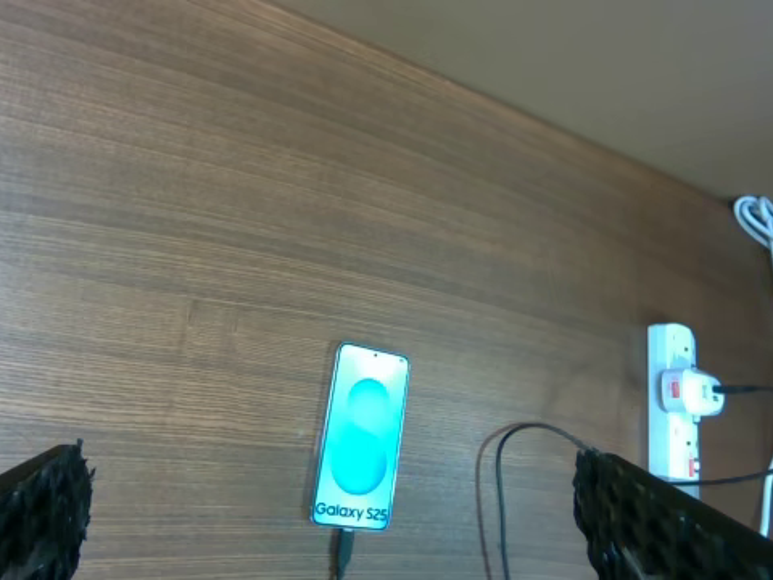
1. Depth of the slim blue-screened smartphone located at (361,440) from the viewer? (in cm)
43.4 cm, roughly.
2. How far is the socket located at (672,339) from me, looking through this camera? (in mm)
Close to 603 mm.
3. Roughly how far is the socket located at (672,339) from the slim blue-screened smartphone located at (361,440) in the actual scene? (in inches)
They're about 16.2 in apart.
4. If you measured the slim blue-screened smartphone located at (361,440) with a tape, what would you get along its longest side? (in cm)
Around 14.4 cm, longest side.
